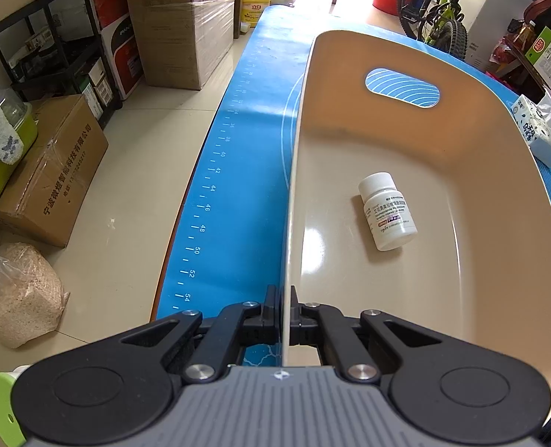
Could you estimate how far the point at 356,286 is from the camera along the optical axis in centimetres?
21.6

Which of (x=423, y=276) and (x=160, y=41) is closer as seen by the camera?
(x=423, y=276)

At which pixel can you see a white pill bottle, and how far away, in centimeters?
[387, 211], 21.3 centimeters

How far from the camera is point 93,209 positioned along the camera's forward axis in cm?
70.0

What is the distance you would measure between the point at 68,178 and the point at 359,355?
0.826 m

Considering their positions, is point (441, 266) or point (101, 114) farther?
point (101, 114)

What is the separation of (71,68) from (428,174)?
0.902 m

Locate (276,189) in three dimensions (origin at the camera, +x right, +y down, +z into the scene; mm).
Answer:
(1, -31, 254)

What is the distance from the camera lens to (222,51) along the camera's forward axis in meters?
0.994

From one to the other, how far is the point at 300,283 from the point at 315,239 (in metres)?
0.040

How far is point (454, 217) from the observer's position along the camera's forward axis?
0.825 feet

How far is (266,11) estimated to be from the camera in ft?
1.351

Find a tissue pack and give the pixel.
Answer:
(537, 132)

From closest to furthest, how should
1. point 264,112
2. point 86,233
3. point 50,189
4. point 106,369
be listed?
point 106,369, point 264,112, point 50,189, point 86,233

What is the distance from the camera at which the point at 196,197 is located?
24.4cm

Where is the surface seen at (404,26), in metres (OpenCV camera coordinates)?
(0.809, -1.260, 1.283)

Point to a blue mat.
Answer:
(241,169)

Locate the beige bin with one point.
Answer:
(534,190)

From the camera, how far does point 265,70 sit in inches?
12.86

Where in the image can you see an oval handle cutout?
(402,88)

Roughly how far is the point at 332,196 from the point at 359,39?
146 millimetres

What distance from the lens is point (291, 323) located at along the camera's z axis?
96 mm
